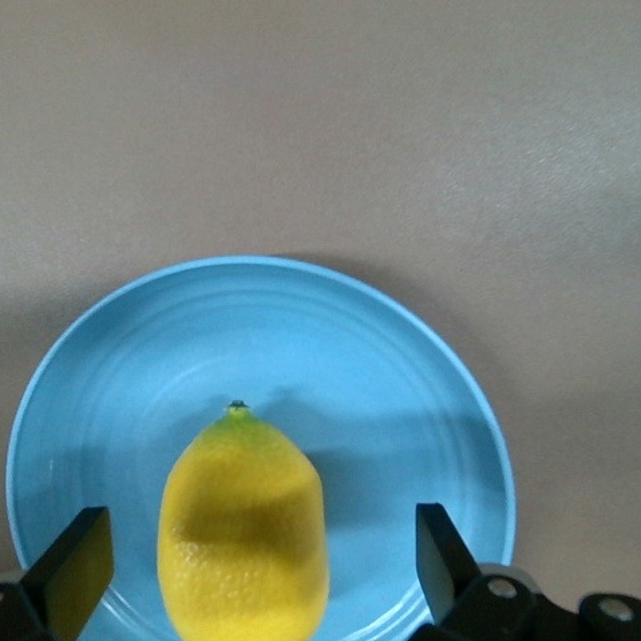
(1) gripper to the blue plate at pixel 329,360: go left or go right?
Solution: Right
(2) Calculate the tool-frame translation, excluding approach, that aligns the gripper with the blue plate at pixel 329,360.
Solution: Right 0.023 m, up 0.040 m
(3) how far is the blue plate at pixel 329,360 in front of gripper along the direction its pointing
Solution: 0.043 m
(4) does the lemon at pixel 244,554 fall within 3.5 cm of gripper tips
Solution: Yes
